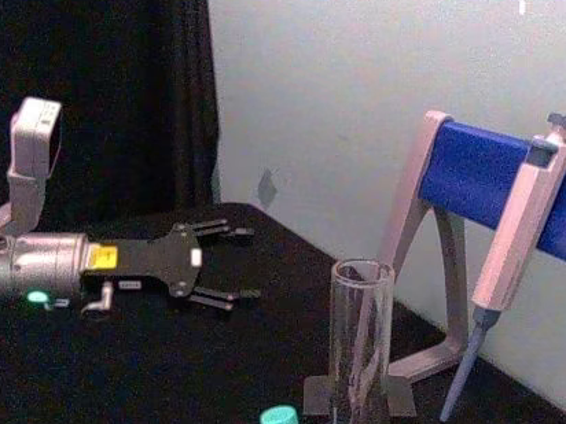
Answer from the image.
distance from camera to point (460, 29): 53.5 centimeters
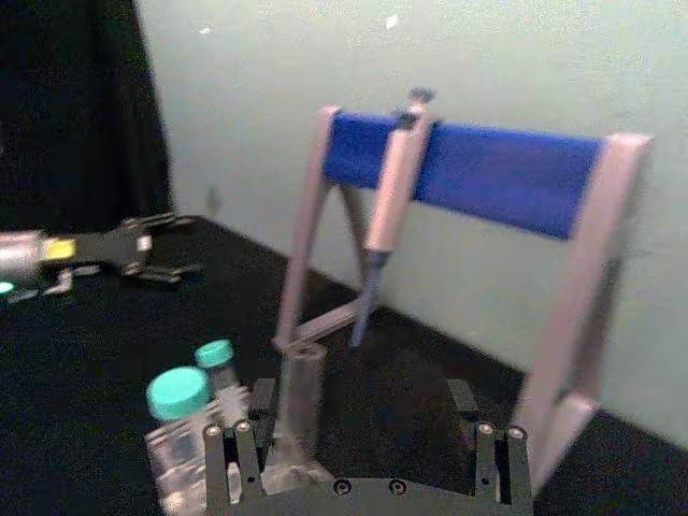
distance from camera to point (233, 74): 73.0 centimeters
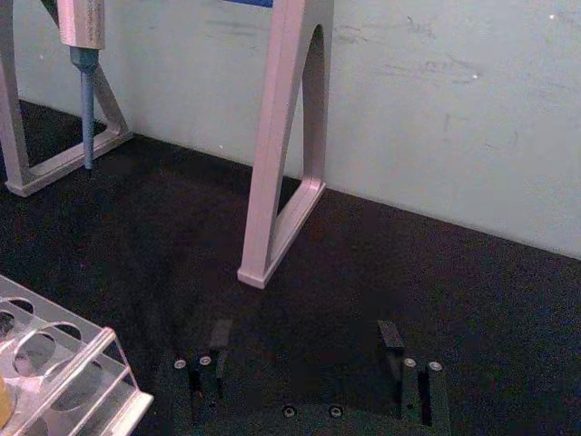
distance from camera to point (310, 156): 37.7 centimeters
